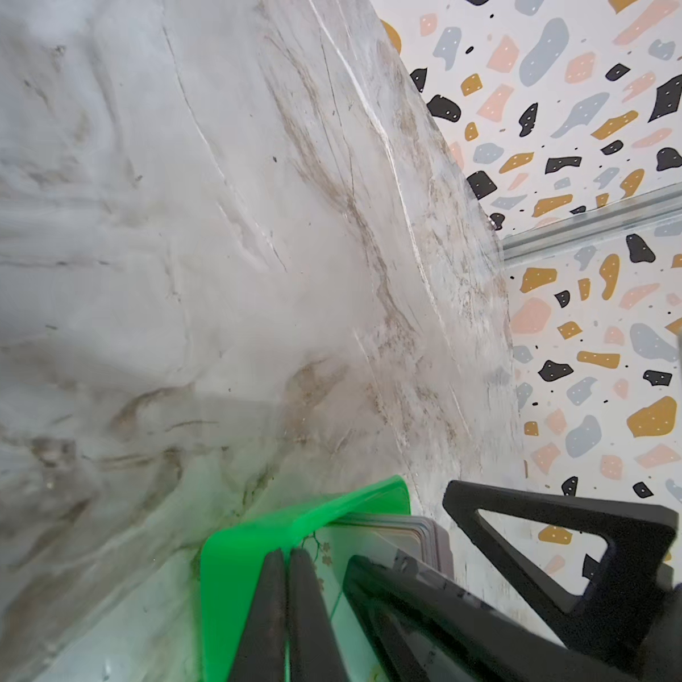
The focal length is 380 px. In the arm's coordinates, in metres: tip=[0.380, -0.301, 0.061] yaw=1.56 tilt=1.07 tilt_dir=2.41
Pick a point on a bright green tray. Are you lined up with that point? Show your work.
Bright green tray: at (237, 548)
Where the gripper would land if lowered straight down: (226, 558)
Error right in the picture ≈ 0.002 m
Error up in the picture ≈ 0.002 m
Picture right, in the arm's axes = (cos(yaw), sin(yaw)) = (cos(1.56), sin(1.56)) = (0.011, 1.000)
Picture up, in the arm's axes = (-sin(yaw), cos(yaw)) = (-1.000, 0.011)
Move = error right × picture right + error up × picture up = 0.002 × (0.011, 1.000) + 0.002 × (-1.000, 0.011) = (-0.002, 0.002) m
Target = tip + move = (0.380, -0.301) + (-0.002, 0.002) = (0.378, -0.299) m
Length of the move = √((-0.002)² + 0.002²) = 0.003 m
Lined up (within 0.02 m)? 0.003 < 0.02, so yes
